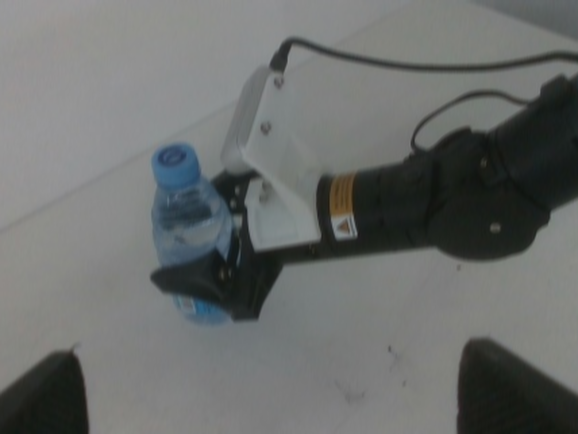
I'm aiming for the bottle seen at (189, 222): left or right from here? left
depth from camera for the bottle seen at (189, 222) 42.4 centimeters
